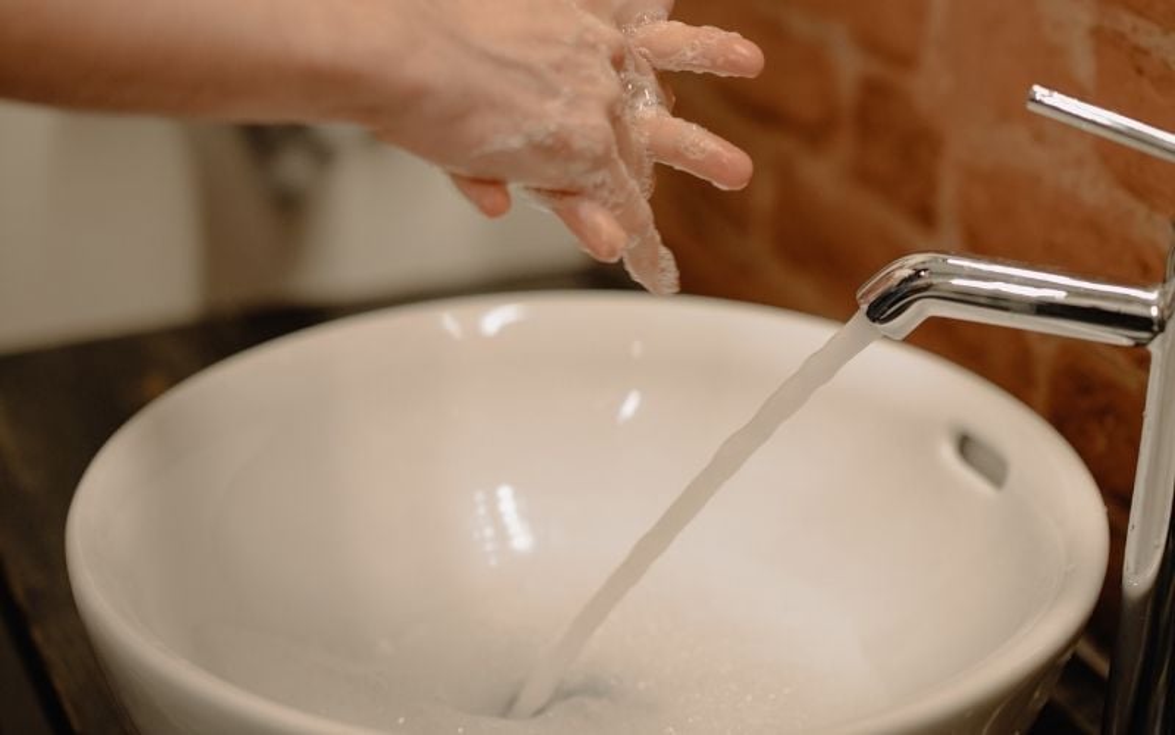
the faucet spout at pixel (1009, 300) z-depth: 76 centimeters
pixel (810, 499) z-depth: 96 centimeters
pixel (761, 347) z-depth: 99 centimeters
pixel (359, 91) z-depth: 76 centimeters
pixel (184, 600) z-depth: 88 centimeters
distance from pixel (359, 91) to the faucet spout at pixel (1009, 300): 24 centimeters
